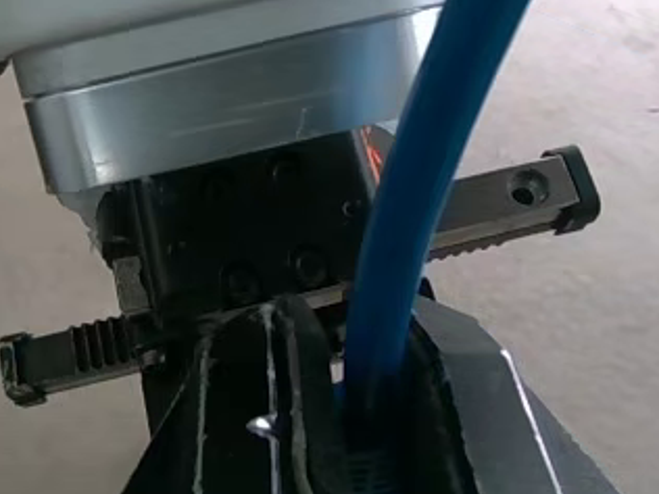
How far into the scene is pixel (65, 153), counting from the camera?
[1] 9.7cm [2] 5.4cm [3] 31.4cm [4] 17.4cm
[1] 9.7cm
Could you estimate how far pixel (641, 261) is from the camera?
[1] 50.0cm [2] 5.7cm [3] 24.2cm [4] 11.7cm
[3] 24.2cm
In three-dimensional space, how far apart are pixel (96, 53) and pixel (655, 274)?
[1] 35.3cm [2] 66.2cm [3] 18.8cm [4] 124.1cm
[3] 18.8cm
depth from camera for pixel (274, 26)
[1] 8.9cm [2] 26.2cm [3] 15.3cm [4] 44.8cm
[1] 8.9cm
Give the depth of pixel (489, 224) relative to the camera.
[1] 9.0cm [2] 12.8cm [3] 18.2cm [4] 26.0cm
[2] 12.8cm
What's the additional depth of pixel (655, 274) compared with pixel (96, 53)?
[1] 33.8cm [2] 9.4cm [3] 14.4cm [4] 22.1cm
[3] 14.4cm
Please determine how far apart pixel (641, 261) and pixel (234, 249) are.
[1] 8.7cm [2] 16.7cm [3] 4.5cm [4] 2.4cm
[2] 16.7cm
